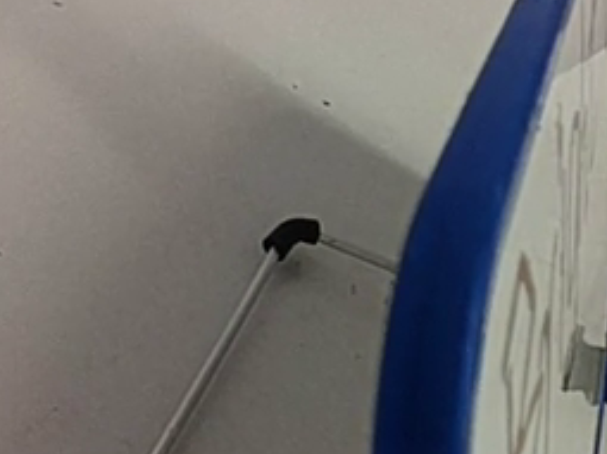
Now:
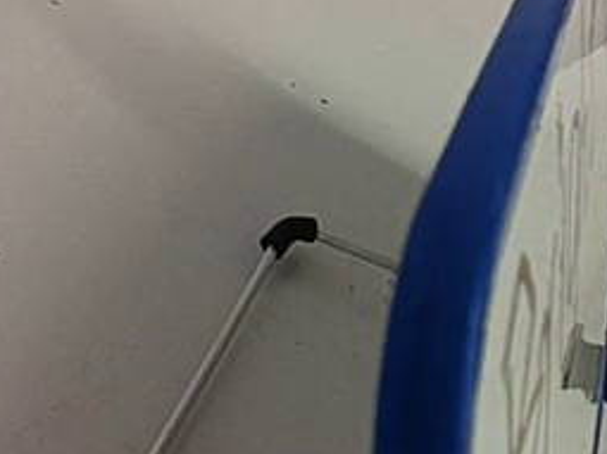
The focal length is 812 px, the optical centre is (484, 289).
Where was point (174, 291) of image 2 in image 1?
[177, 291]
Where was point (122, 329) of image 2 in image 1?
[124, 329]
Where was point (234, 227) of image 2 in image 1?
[236, 228]
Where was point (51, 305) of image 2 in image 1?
[53, 305]
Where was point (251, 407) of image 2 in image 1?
[253, 408]
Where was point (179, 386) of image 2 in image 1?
[181, 386]
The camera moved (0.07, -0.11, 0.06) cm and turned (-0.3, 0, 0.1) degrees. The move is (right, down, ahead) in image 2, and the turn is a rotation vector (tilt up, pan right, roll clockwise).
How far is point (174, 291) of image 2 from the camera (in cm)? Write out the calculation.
In image 1: (177, 291)
Lens distortion: too large to triangulate
Depth ≈ 29.1 cm
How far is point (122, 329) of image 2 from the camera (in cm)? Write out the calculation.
In image 1: (124, 329)
Lens distortion: too large to triangulate
Depth ≈ 26.9 cm
